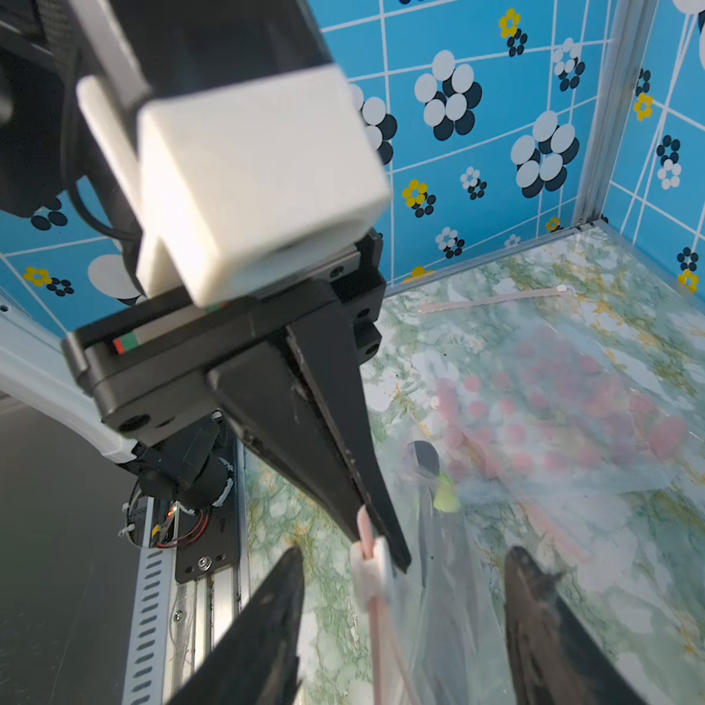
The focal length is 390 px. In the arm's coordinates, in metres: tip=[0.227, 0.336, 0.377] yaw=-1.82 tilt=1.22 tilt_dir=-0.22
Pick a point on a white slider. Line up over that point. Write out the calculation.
White slider: pixel (369, 570)
Where the gripper would land: (403, 602)
Gap right in the image ≈ -0.010 m
Gap up in the image ≈ 0.007 m
Image right, in the arm's axes = (cos(yaw), sin(yaw)) = (cos(-1.82), sin(-1.82)) = (-0.247, -0.969)
Image up, in the arm's axes = (-sin(yaw), cos(yaw)) = (0.969, -0.247)
Move = gap right × image right + gap up × image up = -0.010 × (-0.247, -0.969) + 0.007 × (0.969, -0.247) = (0.009, 0.008) m
Target = tip + move = (0.227, 0.336) + (0.009, 0.008) = (0.236, 0.344) m
Distance to move = √(0.009² + 0.008²) = 0.012 m
Lined up already (within 0.02 m)? 0.012 < 0.02, so yes
